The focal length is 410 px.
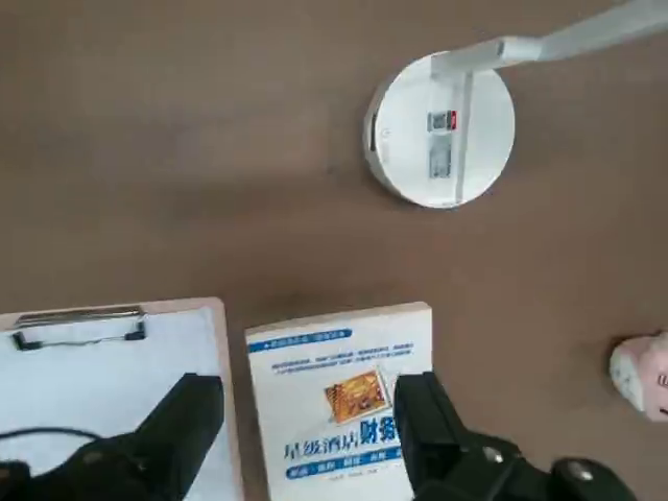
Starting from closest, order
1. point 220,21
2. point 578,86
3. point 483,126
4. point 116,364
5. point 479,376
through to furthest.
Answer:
point 220,21, point 483,126, point 116,364, point 578,86, point 479,376

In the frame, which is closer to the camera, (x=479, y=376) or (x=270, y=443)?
(x=270, y=443)

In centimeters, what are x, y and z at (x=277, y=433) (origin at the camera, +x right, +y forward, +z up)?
(-5.7, 38.1, -17.0)

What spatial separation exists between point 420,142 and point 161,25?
0.207 metres

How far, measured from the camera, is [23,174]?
0.293m

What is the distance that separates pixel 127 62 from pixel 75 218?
123 mm

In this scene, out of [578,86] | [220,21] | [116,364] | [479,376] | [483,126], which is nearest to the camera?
[220,21]

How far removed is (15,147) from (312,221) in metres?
0.224

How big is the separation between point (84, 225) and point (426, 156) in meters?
0.271

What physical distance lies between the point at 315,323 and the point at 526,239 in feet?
0.723

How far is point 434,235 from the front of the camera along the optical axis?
37.2cm

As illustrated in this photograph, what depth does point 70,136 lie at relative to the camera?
293 millimetres

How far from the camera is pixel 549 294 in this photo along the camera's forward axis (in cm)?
41.6

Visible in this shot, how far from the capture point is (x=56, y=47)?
0.277 m

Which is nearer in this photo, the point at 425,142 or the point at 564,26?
the point at 425,142

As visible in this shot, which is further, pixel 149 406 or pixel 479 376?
pixel 479 376

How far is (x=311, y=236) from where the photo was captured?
0.349 metres

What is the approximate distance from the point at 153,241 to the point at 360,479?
12.22 inches

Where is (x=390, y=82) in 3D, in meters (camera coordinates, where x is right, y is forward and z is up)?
(0.040, 0.298, 0.127)

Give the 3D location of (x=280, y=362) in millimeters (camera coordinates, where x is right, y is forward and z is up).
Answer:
(-51, 360, -96)

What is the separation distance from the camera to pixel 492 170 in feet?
1.072

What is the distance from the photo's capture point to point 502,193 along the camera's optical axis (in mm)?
375

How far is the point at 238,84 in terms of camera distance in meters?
0.306
